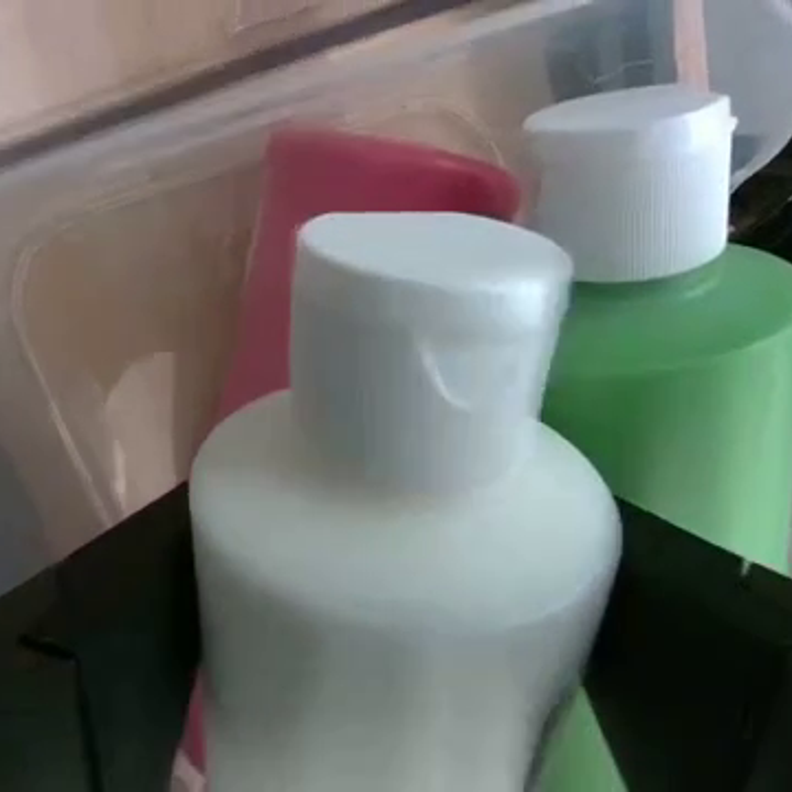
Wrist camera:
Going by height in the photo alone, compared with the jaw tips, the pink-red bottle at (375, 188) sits higher.
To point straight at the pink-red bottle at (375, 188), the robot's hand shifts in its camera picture up.
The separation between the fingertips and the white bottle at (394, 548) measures 3.9 cm.
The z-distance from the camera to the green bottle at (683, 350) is 9.4 cm.
